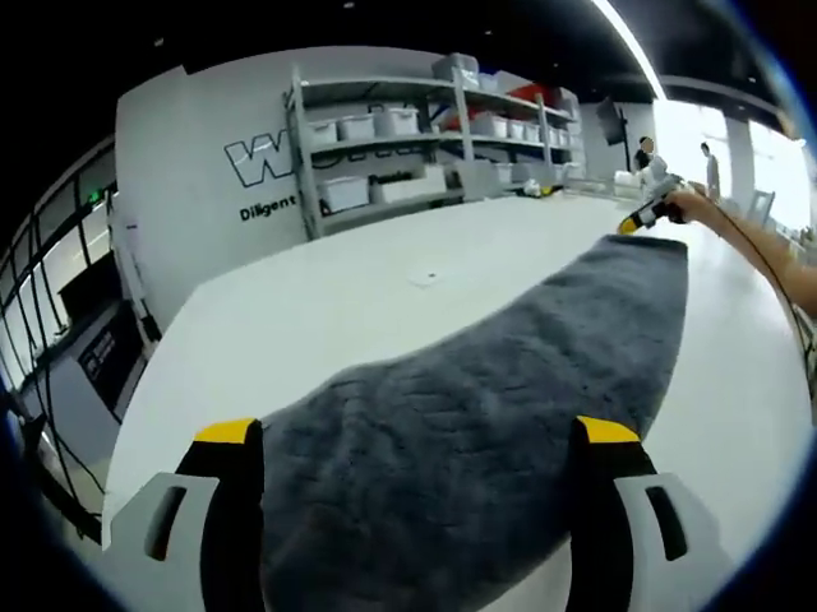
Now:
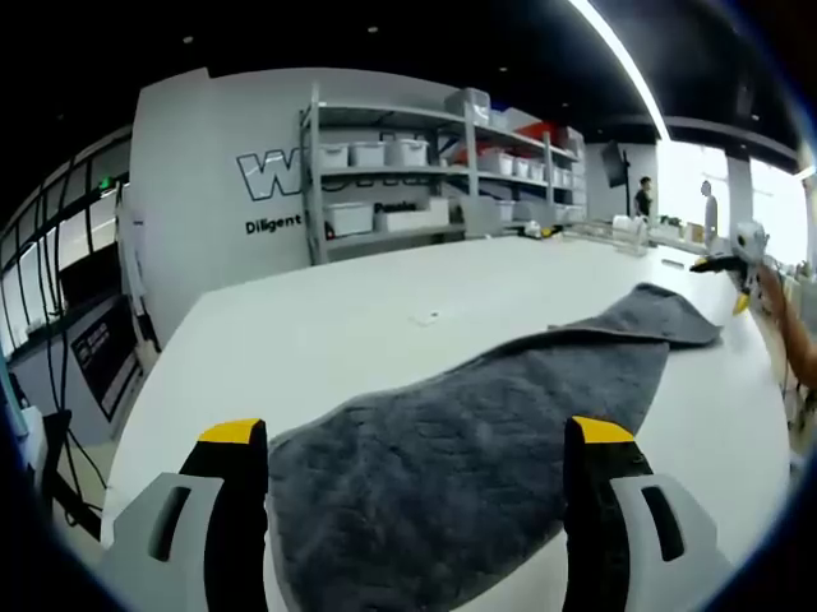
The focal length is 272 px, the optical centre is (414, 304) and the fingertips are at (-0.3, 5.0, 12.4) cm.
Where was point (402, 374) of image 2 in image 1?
[401, 341]
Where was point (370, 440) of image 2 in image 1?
[357, 419]
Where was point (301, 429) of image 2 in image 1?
[284, 410]
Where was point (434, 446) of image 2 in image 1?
[432, 423]
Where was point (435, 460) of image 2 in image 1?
[433, 440]
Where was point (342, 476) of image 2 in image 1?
[325, 463]
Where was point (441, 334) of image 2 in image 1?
[440, 296]
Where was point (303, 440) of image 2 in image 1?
[285, 422]
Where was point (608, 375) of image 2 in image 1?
[629, 331]
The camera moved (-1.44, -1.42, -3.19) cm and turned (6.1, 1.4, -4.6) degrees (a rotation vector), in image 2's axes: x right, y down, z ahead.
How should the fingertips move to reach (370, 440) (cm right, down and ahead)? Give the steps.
Same point in image 1: (357, 419)
Lens distortion: small
With the camera's turn undone = (357, 419) rotated by (-6.1, -1.4, 4.6) degrees = (336, 450)
Shift in x = 336 - 370 = -34 px
Pixels from centre = 336 - 414 = -78 px
Depth = (focal length * move right - pixels from centre * move ahead) / shift = (272 * (-1.44) - (-78) * (-3.19)) / (-34) = (-391.68 - 248.82) / (-34) = -640.5 / (-34) = 18.8 cm
Right of the camera ≈ -3.3 cm
Down from the camera ≈ 10.4 cm
From the fingertips = (right, down, depth) - fingertips = (-3.3, 10.4, 18.8) - (-0.3, 5.0, 12.4) = (-3.0, 5.4, 6.4) cm
Between the fingers? no
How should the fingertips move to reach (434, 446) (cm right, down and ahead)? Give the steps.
Same point in image 1: (432, 423)
Lens distortion: too large to triangulate
Depth by eye ≈ 18.0 cm
Right of the camera ≈ 1.5 cm
Down from the camera ≈ 10.5 cm
From the fingertips = (right, down, depth) - fingertips = (1.5, 10.5, 18.0) - (-0.3, 5.0, 12.4) = (1.8, 5.5, 5.6) cm
Between the fingers? no
